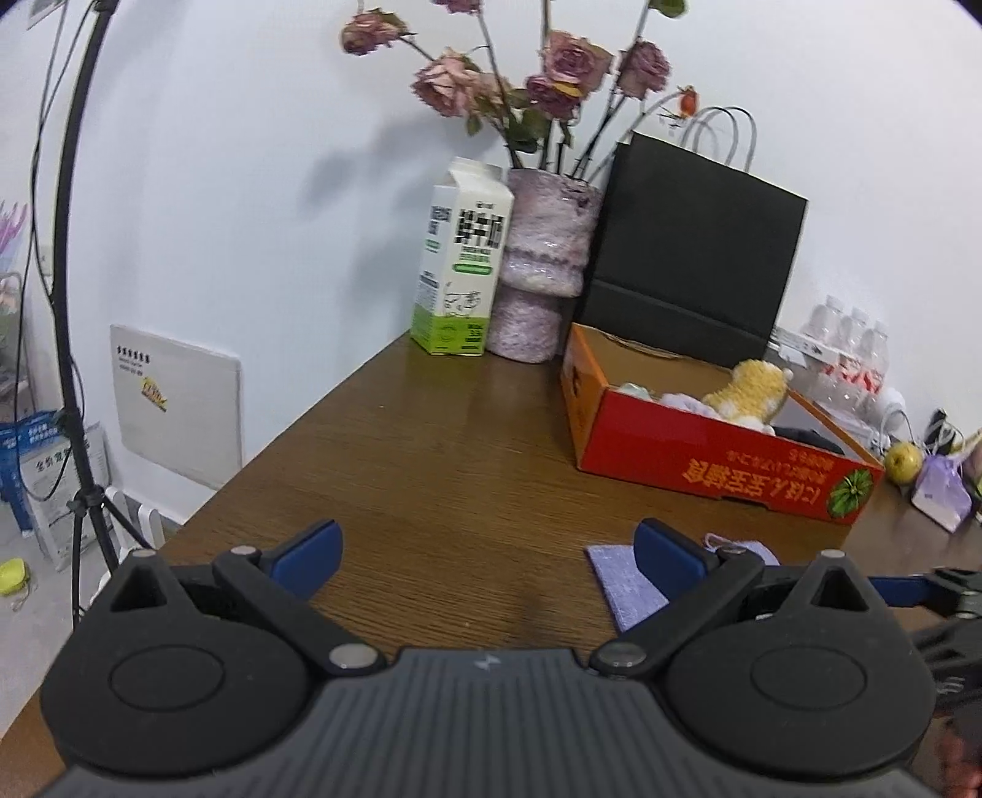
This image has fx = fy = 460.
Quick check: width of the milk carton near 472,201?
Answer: 9.1 cm
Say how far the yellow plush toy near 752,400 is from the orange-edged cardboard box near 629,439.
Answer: Estimated: 15.8 cm.
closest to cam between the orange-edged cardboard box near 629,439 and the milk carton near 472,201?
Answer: The orange-edged cardboard box, it seems.
